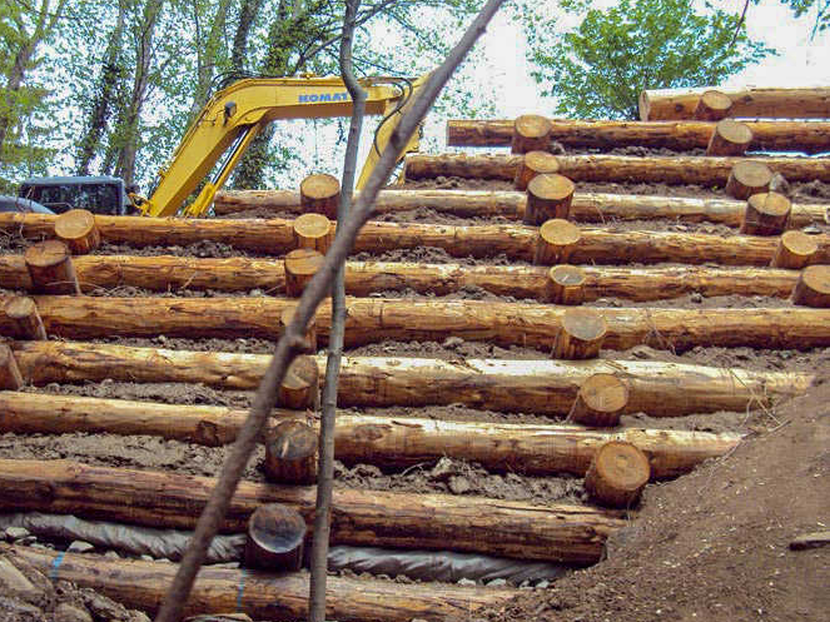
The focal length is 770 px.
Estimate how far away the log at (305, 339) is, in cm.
491.4
